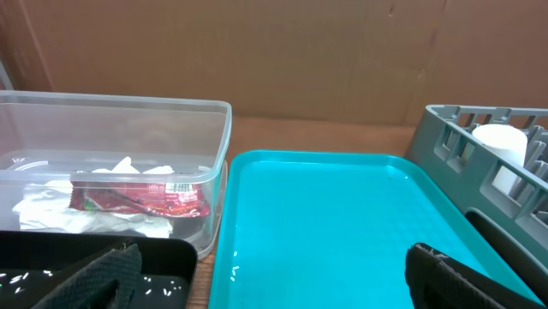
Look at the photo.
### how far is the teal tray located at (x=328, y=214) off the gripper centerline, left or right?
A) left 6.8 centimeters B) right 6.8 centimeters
B)

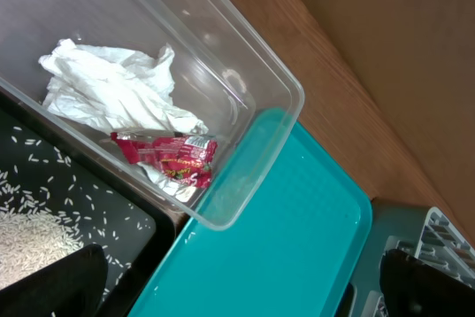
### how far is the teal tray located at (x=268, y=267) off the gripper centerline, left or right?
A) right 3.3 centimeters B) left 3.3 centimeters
A)

